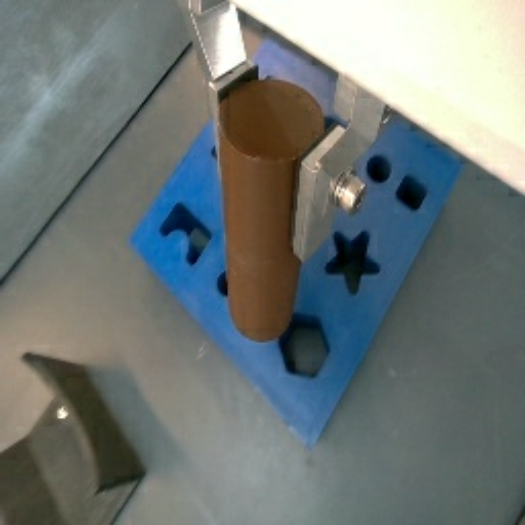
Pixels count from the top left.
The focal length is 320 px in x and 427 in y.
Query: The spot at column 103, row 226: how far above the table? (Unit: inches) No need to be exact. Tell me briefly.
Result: Its height is 0 inches.
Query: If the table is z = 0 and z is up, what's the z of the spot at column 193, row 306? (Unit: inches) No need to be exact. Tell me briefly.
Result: Its height is 2 inches.
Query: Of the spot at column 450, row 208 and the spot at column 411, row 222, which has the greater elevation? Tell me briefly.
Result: The spot at column 411, row 222 is higher.
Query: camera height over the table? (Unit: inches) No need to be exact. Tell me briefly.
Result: It's 13 inches up.
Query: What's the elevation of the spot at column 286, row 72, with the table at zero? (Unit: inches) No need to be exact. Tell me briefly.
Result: Its height is 2 inches.
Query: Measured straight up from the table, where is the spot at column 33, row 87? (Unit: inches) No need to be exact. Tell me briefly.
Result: Its height is 3 inches.
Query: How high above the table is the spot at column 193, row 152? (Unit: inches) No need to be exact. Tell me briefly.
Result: Its height is 2 inches.
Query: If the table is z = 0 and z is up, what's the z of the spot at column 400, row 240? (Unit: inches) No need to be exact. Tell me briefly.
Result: Its height is 2 inches.
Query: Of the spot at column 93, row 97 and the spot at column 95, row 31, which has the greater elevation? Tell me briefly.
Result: It's the spot at column 95, row 31.
